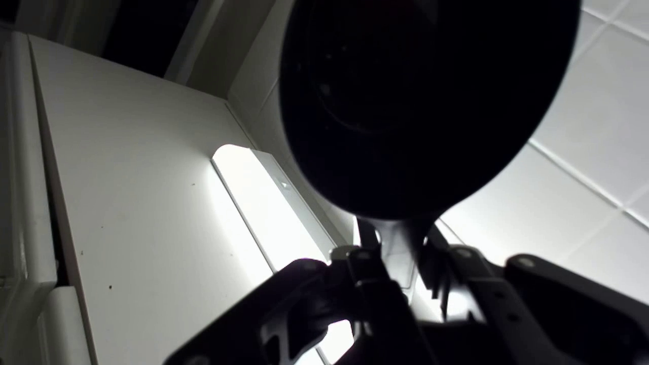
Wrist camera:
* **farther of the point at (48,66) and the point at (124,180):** the point at (48,66)
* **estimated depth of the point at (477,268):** 11.1 centimetres
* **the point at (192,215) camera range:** 37.4 centimetres
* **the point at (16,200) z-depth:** 27.7 centimetres
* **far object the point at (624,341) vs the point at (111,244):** the point at (111,244)
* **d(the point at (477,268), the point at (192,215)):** 31.8 centimetres
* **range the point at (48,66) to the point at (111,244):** 25.6 centimetres
